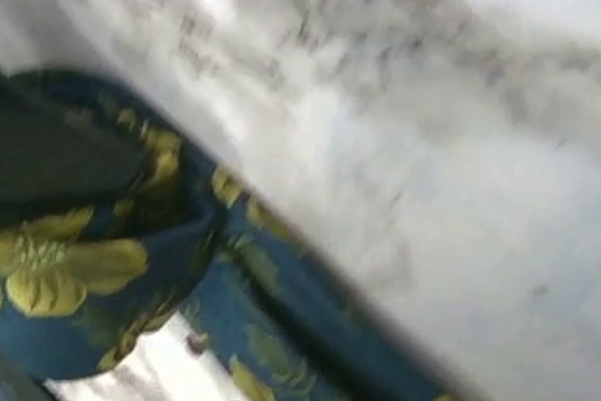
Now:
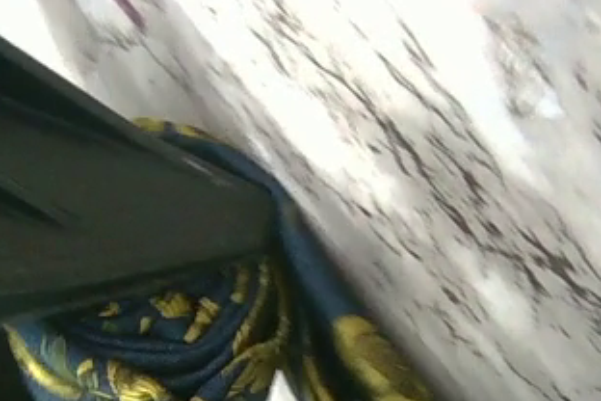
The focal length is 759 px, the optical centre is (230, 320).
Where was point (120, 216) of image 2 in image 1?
moved
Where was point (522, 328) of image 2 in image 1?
[233, 16]
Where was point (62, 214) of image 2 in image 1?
moved
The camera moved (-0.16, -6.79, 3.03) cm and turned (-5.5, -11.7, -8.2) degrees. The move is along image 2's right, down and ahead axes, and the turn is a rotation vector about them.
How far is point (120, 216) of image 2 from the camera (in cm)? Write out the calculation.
Match in image 1: it moved, so can't triangulate
Estimated depth ≈ 13.3 cm
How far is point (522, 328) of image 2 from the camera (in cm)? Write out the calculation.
Match in image 1: (233, 16)
Lens distortion: small
Corrected for the turn = (233, 16) rotated by (5.5, 11.7, 8.2) degrees = (446, -67)
Shift in y = -67 - 328 = -395 px
Pixels from centre = -67 - 320 = -387 px
Depth = (focal length · move down - pixels from centre · move ahead) / shift = (759 · (-6.79) - (-387) · 3.03) / (-395) = (-5153.61 - (-1172.61)) / (-395) = -3981 / (-395) = 10.1 cm
